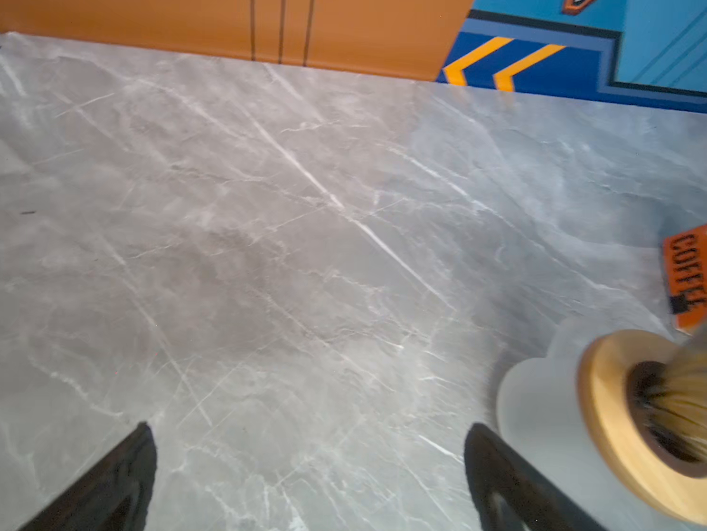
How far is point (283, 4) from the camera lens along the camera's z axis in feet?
1.25

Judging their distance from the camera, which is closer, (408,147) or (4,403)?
(4,403)

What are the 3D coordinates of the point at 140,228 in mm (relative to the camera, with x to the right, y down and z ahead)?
(-200, -32, 275)

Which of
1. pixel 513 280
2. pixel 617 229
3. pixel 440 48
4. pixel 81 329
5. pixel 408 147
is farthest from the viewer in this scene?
pixel 440 48

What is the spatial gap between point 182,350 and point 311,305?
114mm

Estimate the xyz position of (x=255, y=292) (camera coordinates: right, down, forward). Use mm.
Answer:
(-91, 23, 281)

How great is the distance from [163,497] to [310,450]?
10.5 cm

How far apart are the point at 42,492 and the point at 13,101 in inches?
14.14

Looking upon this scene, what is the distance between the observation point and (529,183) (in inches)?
17.08

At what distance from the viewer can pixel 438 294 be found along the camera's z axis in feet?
1.09

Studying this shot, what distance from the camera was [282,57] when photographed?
1.435 ft

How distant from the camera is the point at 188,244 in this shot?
11.12 inches

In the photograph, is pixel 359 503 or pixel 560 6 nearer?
pixel 359 503

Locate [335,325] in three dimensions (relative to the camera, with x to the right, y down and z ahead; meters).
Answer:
(-0.018, 0.051, 0.289)

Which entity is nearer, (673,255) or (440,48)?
(673,255)

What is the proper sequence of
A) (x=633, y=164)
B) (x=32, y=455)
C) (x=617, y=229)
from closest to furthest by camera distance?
(x=32, y=455)
(x=617, y=229)
(x=633, y=164)

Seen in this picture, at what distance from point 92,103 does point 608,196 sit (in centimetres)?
63.7

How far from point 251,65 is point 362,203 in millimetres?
237

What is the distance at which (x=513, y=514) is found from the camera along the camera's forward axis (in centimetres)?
8.4

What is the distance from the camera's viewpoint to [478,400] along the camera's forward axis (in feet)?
0.97

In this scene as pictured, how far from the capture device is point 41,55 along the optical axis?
324 millimetres

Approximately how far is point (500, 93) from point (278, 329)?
46.7 centimetres

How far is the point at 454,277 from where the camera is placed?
0.34m
